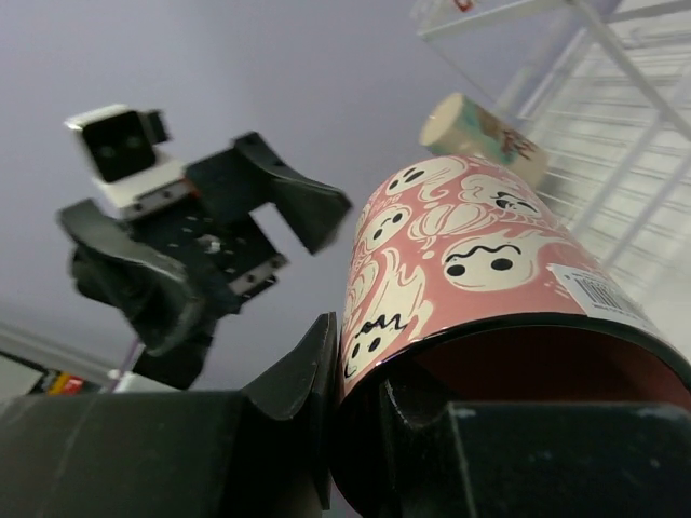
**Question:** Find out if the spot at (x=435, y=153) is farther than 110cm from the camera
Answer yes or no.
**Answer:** no

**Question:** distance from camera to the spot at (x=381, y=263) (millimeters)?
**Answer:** That's 123mm.

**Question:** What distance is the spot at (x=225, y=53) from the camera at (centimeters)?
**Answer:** I'd say 58.1cm.

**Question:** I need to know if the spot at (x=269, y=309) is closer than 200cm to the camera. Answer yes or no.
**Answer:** yes

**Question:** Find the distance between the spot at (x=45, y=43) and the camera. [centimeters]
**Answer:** The spot at (x=45, y=43) sits about 54.2cm away.

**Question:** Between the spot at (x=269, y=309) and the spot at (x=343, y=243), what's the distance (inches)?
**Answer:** 7.0in

